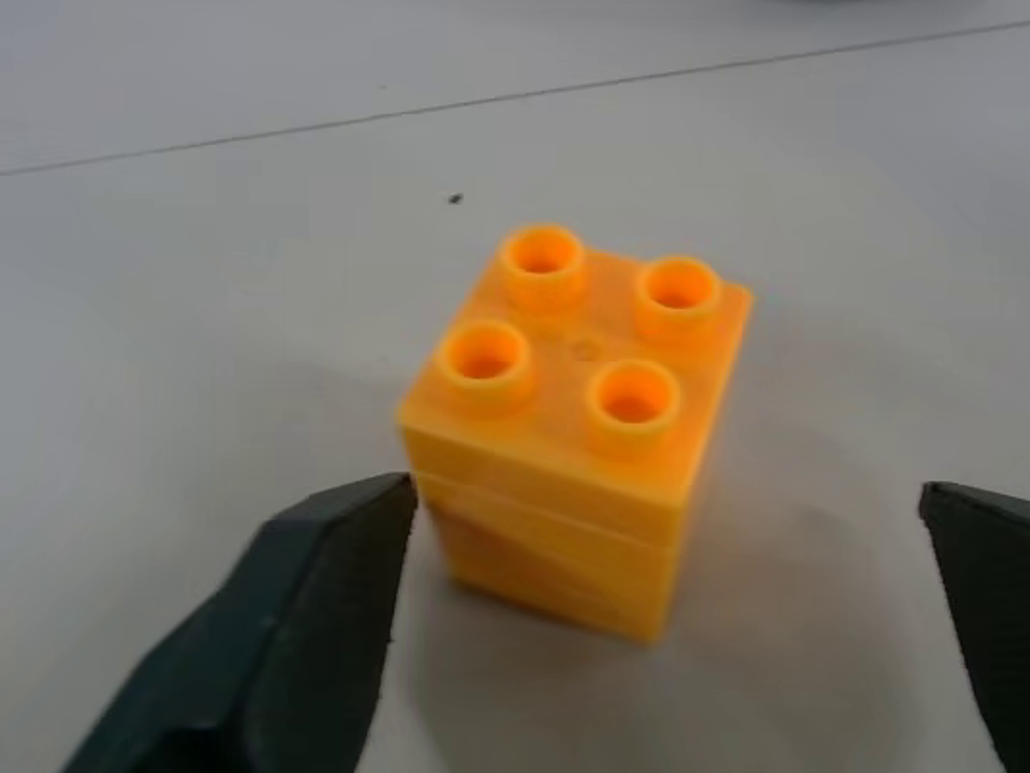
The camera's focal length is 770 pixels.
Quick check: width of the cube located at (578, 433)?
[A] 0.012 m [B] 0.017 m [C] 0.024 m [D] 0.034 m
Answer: D
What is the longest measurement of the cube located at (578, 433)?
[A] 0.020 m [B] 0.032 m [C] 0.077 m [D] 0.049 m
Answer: D
